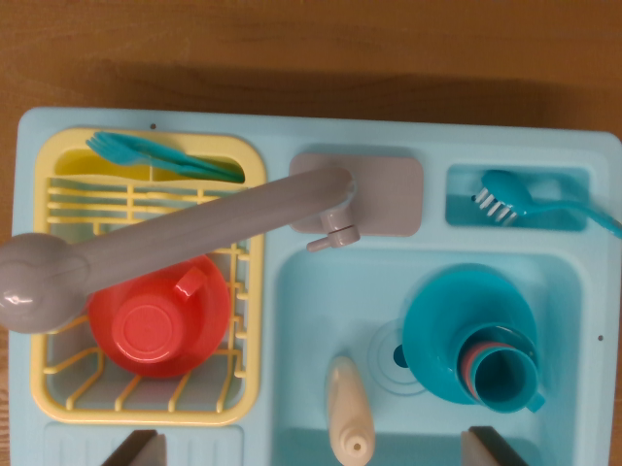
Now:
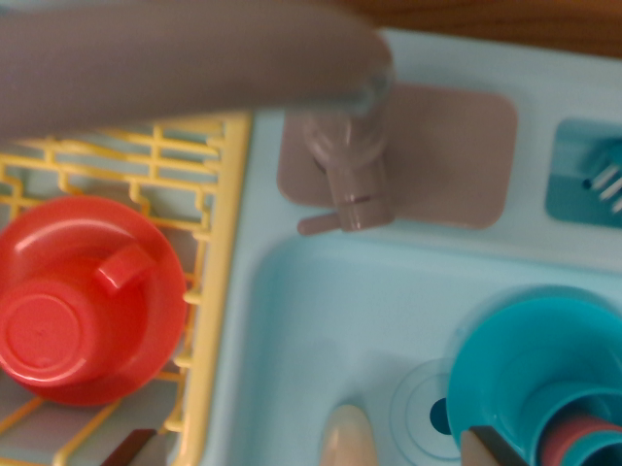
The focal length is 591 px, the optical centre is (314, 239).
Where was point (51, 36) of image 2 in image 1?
[253, 204]
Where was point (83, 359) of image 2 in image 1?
[175, 343]
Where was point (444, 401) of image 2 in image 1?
[401, 346]
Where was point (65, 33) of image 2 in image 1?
[256, 202]
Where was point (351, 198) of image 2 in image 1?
[335, 229]
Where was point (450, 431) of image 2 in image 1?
[407, 365]
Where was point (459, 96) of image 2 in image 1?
[388, 162]
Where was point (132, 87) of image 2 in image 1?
[278, 216]
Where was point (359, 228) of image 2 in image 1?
[342, 245]
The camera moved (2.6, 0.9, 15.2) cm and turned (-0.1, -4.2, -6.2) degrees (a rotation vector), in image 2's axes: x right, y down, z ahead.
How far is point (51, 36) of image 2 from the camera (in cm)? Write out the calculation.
In image 1: (253, 204)
Lens distortion: small
With the camera's turn undone = (253, 204) rotated by (0.1, 4.2, 6.2) degrees = (301, 199)
Shift in x = 301 - 51 = 250 px
Pixels from centre = 301 - 314 = -13 px
Depth = (focal length · move right - pixels from centre · move ahead) / shift = (591 · 2.6 - (-13) · 15.2) / 250 = (1536.6 - (-197.6)) / 250 = 1734.2 / 250 = 6.9 cm
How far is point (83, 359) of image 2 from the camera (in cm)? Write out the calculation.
In image 1: (175, 343)
Lens distortion: small
With the camera's turn undone = (175, 343) rotated by (0.1, 4.2, 6.2) degrees = (210, 327)
Shift in x = 210 - 83 = 127 px
Pixels from centre = 210 - 314 = -104 px
Depth = (focal length · move right - pixels from centre · move ahead) / shift = (591 · 2.6 - (-104) · 15.2) / 127 = (1536.6 - (-1580.8)) / 127 = 3117.4 / 127 = 24.5 cm
